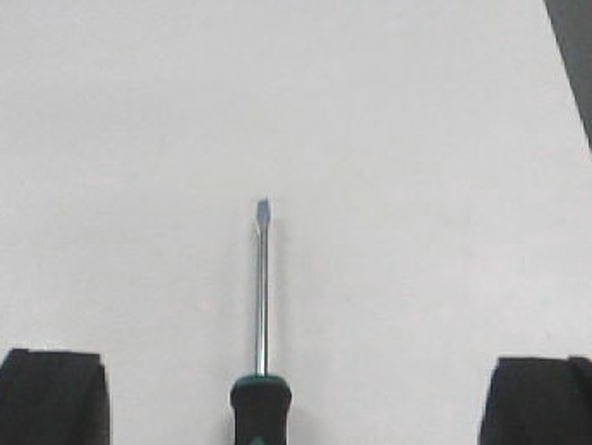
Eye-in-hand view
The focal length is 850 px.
[INFO] the spot at pixel <193, 21> minus the spot at pixel <422, 378> depth: 16.3 cm.
[INFO] the spot at pixel <294, 248> depth: 41.3 cm.
[INFO] more distant of the spot at pixel <378, 287> / the spot at pixel <172, 62>: The spot at pixel <172, 62>.
[INFO] closer: the spot at pixel <223, 430> or the spot at pixel <450, 38>: The spot at pixel <223, 430>.
